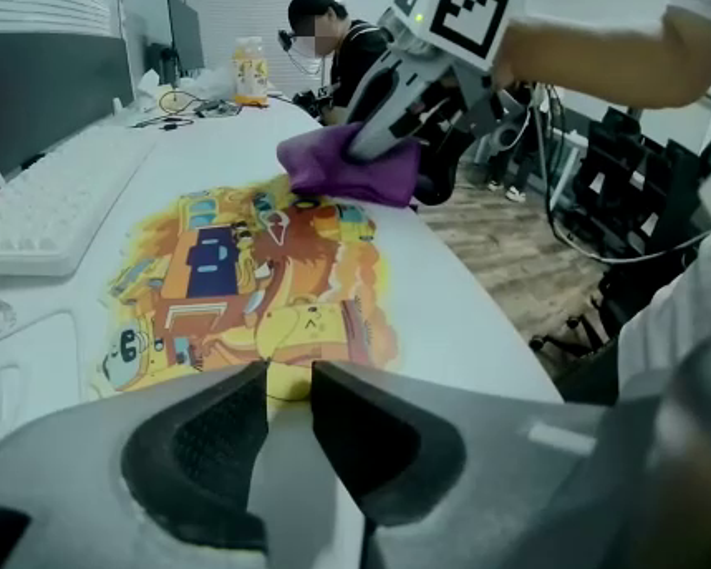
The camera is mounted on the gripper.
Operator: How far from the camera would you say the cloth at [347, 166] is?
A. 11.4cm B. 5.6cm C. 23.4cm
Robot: C
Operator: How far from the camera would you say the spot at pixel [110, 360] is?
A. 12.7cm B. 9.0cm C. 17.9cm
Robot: B
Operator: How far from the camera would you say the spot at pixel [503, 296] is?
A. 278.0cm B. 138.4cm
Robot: B
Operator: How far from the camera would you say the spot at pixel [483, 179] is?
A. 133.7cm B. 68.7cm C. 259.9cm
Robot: C
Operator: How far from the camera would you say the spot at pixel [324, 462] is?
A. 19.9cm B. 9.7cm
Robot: B
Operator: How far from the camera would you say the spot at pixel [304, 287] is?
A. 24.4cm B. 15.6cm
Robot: B
